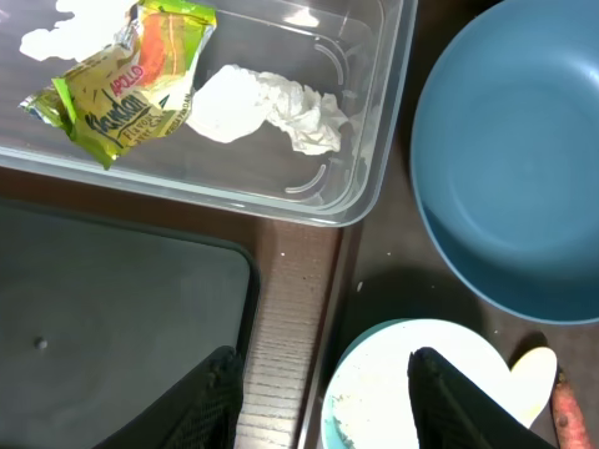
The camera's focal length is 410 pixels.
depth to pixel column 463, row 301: 11 in
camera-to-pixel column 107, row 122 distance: 8 in
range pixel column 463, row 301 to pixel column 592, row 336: 4 in
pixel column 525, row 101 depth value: 11 in
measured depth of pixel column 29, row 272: 11 in
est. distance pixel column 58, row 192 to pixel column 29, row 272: 2 in
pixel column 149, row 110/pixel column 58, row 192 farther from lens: Pixel column 58, row 192
